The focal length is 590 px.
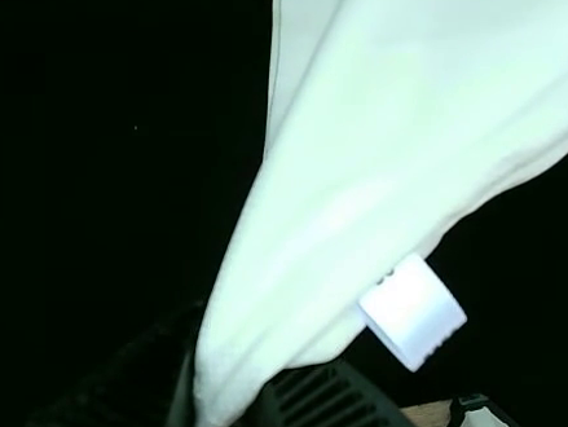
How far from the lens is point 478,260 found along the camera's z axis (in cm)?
23.3

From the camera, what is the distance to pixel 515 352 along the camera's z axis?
0.816 ft

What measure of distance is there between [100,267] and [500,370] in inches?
6.74

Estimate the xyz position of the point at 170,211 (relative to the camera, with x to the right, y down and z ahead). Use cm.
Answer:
(-4.1, -0.1, 21.0)

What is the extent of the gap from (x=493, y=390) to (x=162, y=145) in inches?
6.86

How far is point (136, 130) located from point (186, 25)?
0.04 m

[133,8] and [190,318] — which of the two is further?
[133,8]

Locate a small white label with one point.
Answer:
(413, 312)

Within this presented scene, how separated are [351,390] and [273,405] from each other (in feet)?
0.04

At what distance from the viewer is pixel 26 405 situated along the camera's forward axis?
0.24 meters

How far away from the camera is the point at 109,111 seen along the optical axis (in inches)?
7.71

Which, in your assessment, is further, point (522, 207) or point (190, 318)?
point (522, 207)

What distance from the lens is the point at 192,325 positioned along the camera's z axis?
4.71 inches

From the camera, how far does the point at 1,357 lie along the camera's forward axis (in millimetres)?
234

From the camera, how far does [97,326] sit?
0.23m

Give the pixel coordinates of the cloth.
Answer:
(396,136)

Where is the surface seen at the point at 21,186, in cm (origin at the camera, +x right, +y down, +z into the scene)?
(-9.2, -0.9, 20.7)

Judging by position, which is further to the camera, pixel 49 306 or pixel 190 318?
pixel 49 306

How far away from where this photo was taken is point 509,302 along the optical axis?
0.24 m
